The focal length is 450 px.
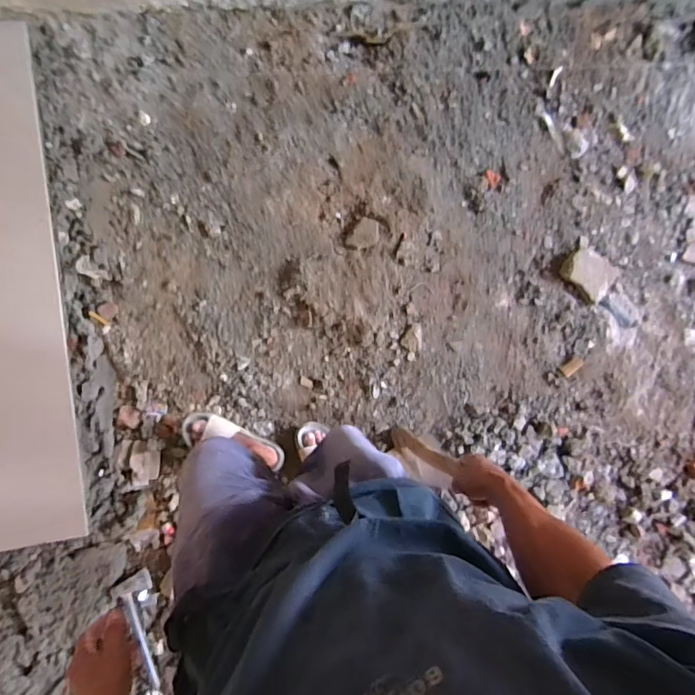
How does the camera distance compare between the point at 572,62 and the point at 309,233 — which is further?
the point at 572,62

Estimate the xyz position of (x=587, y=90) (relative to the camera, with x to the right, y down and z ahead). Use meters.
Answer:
(0.768, -0.824, 1.419)

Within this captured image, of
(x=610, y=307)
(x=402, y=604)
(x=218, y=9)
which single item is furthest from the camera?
(x=610, y=307)

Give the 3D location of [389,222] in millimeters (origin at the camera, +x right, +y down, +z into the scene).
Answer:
(121, -360, 1285)

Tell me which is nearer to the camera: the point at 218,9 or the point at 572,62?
the point at 218,9

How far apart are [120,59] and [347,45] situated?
628 millimetres

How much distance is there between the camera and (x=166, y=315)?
4.087 ft

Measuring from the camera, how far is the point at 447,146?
1344 mm

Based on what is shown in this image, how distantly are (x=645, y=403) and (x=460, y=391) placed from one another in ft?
1.951

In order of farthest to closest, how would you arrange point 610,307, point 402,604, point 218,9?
point 610,307, point 218,9, point 402,604

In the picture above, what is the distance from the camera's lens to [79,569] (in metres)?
1.196

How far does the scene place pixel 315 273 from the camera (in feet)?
4.185

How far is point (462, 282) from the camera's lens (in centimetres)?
134.4

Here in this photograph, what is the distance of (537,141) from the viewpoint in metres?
1.390

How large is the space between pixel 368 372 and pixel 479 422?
14.11 inches

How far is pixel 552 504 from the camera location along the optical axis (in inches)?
52.29

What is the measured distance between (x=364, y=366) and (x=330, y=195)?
504 mm

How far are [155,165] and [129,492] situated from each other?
2.883 ft

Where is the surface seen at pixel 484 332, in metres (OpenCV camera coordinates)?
(0.410, -0.047, 1.347)

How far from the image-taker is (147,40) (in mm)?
1225

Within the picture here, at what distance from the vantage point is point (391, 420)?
131.4cm

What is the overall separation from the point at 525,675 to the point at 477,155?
1.388 metres
